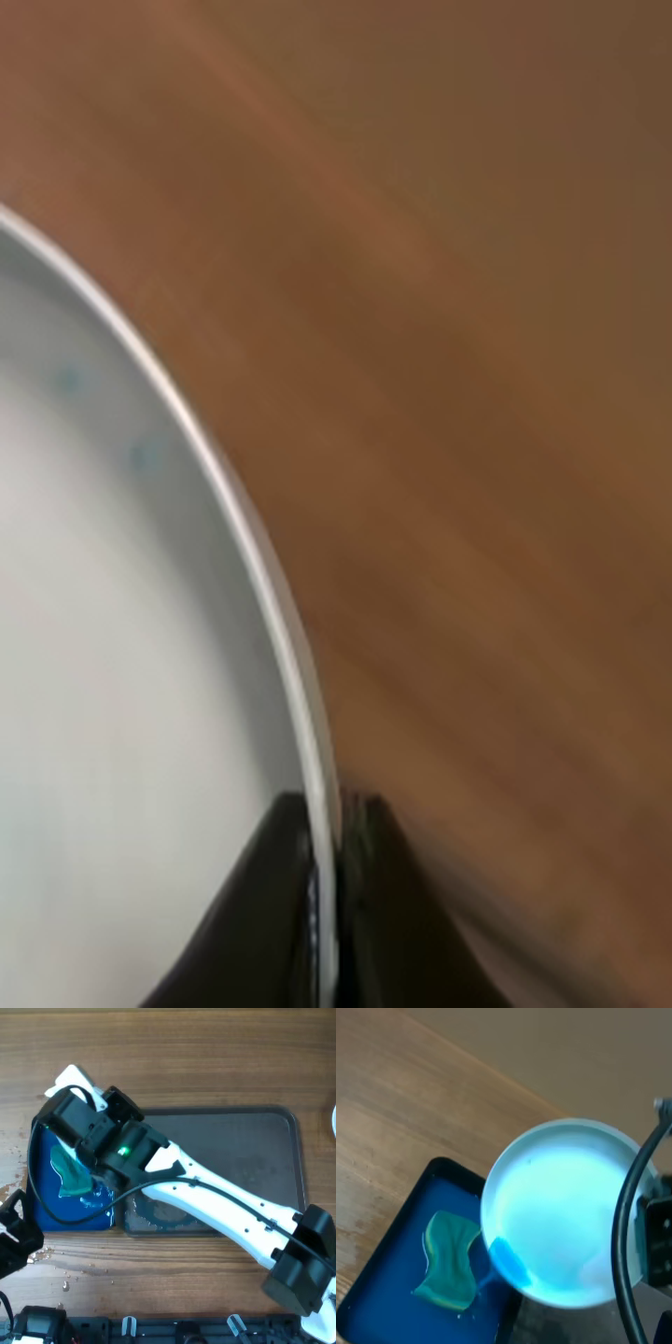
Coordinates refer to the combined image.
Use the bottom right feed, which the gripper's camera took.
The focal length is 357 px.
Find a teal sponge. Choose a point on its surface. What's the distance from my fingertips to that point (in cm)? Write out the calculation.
Where the fingertips would meet: at (475, 1331), depth: about 9.5 cm
Teal sponge: at (446, 1262), depth: about 43.3 cm
Ahead = object depth - fingertip depth = 43.3 - 9.5 = 33.8 cm
Right of the fingertips: about -3.7 cm
Down from the fingertips: about 3.5 cm
Distance = sqrt(ahead^2 + right^2 + down^2) = sqrt(33.8^2 + (-3.7)^2 + 3.5^2) = 34.2 cm
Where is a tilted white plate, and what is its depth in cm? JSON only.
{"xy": [559, 1216], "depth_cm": 32.9}
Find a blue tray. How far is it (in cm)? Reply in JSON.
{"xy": [402, 1303], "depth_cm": 41.6}
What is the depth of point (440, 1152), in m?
0.553
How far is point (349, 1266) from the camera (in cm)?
41.8
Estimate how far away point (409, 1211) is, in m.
0.472
